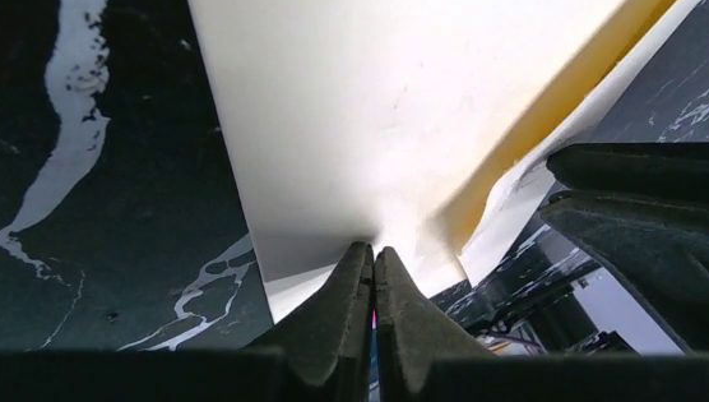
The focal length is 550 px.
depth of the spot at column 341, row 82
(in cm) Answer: 8.1 centimeters.
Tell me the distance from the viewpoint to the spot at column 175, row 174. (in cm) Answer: 8.3 centimeters.
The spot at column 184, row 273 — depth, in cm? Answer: 11.3 centimeters.
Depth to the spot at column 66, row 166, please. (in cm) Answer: 7.0 centimeters.
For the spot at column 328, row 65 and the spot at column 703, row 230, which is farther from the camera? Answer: The spot at column 703, row 230.
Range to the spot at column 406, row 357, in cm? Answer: 7.0 centimeters.
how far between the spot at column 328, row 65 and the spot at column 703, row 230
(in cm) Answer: 11.2 centimeters.
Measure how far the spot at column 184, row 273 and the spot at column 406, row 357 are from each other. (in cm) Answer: 5.9 centimeters.
